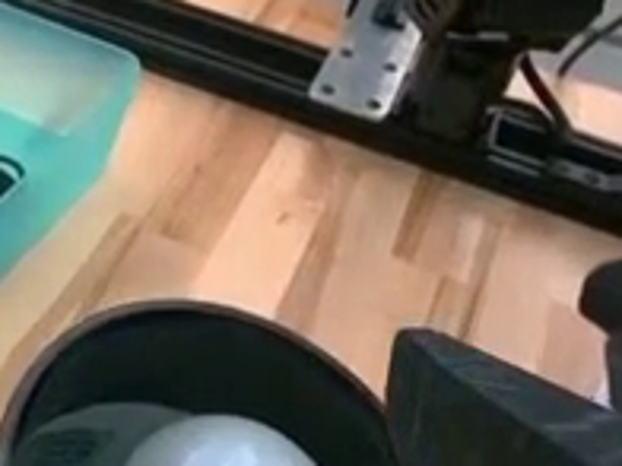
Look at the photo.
So how far away from us is point 607,77 in this picture in mm? No need to be exact. -> about 2667 millimetres
point 414,125 further than 400 millimetres from cam
True or false? -> true
What is the direct line distance between the cup at 80,375 and point 414,125 in mm? No need to be exact. -> about 467 millimetres
Depth reading at point 598,426 in mm? No need to be exact. -> about 91 millimetres
How much distance separates the camera from the cup at 80,375 in mm? No need to be exact. -> about 235 millimetres
From the camera, how far is point 166,334 in mm? No need to be exact. -> about 245 millimetres
